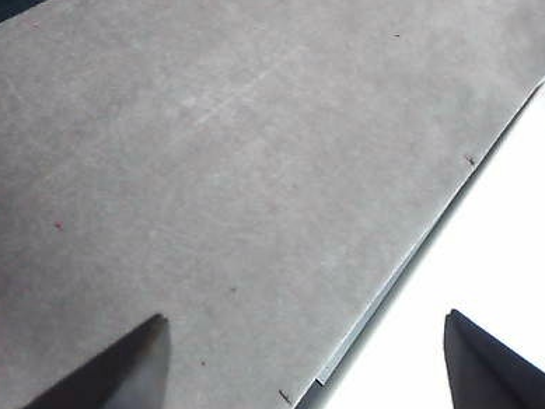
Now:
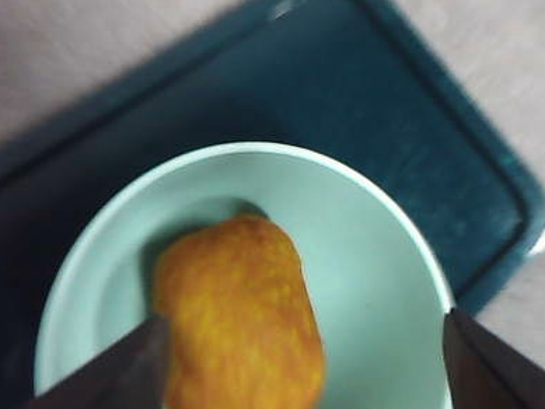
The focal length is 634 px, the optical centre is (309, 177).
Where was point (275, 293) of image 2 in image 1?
out of view
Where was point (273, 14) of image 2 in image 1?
out of view
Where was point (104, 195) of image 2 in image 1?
out of view
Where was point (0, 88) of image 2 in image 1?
out of view
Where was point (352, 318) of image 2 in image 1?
out of view
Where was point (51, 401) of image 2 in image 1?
on the gripper
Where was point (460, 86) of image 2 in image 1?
out of view
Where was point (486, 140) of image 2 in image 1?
out of view
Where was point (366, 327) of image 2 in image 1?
out of view
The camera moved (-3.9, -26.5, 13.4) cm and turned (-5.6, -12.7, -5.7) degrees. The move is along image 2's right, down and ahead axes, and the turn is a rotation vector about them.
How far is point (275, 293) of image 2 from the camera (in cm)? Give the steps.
Same point in image 1: out of view, so can't triangulate
Estimated depth ≈ 19.9 cm
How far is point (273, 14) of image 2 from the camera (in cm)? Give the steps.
Same point in image 1: out of view, so can't triangulate
Estimated depth ≈ 27.9 cm
